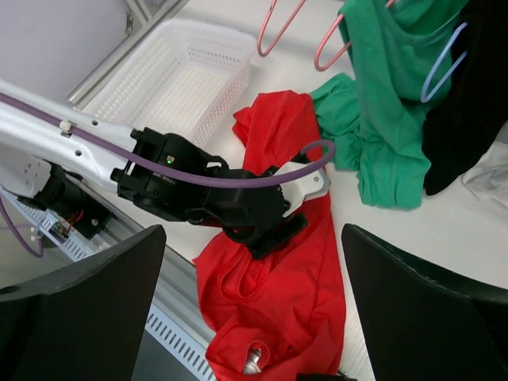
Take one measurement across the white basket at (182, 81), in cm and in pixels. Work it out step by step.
True size ≈ 26.2 cm
Opposite edges: (124, 62), (240, 95)
Size in the image = √((240 - 124)² + (95 - 62)²) = 121 px
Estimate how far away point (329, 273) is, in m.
0.483
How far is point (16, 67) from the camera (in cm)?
70.9
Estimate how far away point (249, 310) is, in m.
0.483
